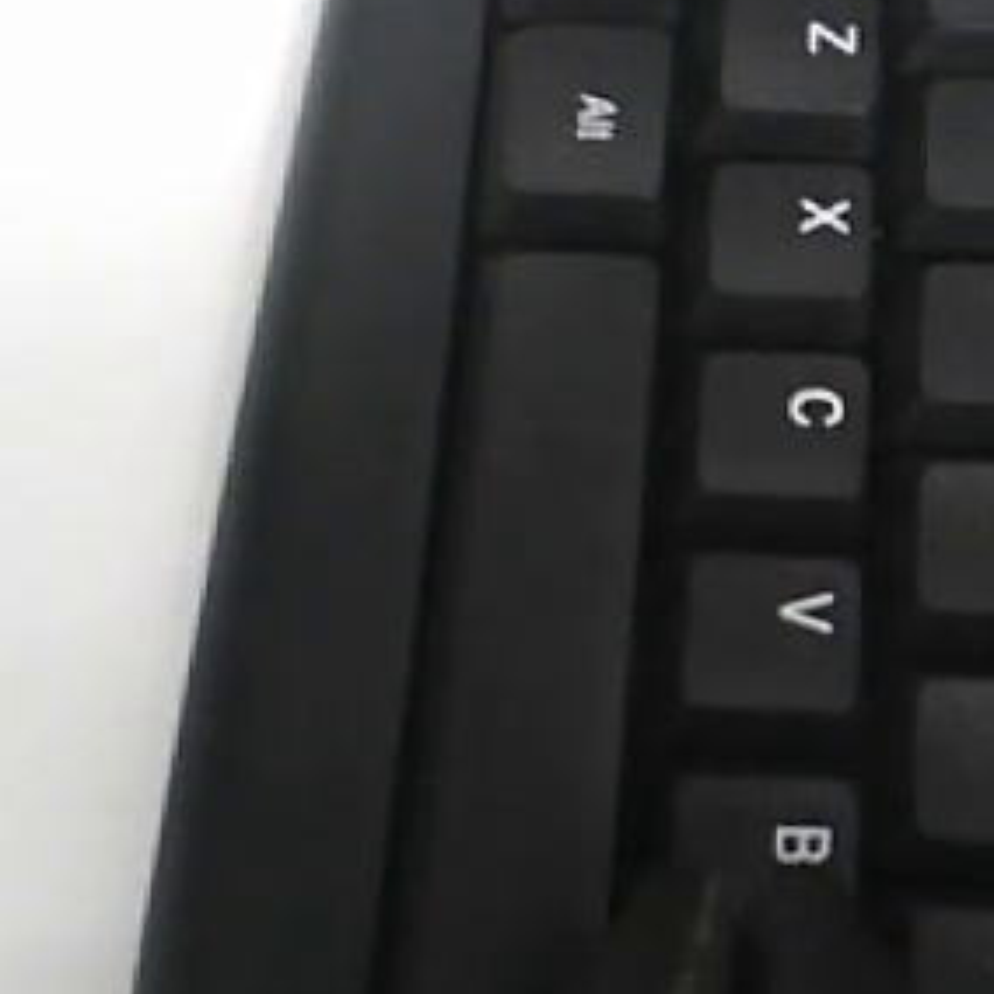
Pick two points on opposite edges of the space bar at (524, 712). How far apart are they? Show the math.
Actual size ≈ 1.7 cm
Edges: (424, 701), (626, 724)
Apparent size = sqrt((626 - 424)^2 + (724 - 701)^2) = 203 px
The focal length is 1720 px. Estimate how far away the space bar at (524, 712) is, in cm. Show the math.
Depth = focal length * actual size / apparent size = 1720 * 1.7 / 203 = 14.4 cm
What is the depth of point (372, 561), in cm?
14.9
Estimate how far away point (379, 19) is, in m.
0.168
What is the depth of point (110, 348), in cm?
17.0
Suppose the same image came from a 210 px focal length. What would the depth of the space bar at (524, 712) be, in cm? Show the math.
Depth = focal length * actual size / apparent size = 210 * 1.7 / 203 = 1.8 cm
